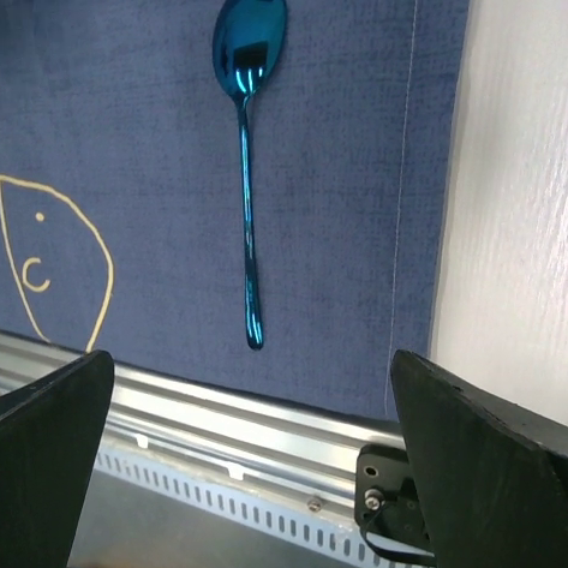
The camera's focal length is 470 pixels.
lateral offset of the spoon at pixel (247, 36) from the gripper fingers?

0.3 cm to the left

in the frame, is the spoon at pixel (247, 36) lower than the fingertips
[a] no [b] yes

a

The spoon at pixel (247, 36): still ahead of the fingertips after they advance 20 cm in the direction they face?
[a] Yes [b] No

b

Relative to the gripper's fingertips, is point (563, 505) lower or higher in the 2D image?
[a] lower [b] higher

a

